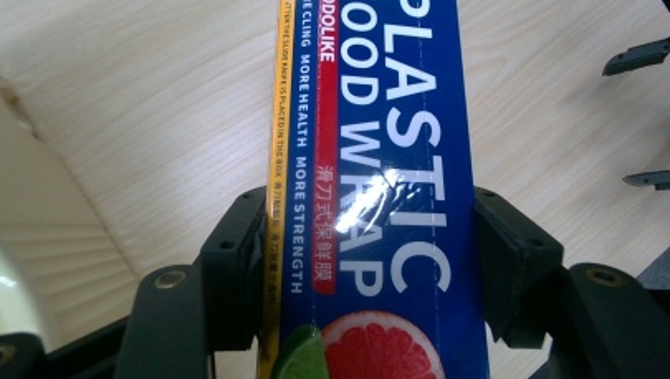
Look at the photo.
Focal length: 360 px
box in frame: Yes
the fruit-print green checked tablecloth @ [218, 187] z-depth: Not found
